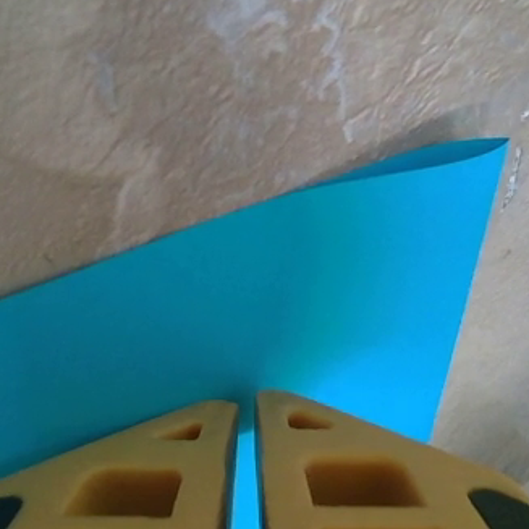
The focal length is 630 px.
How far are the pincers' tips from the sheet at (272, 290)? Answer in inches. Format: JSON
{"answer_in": 0.9}
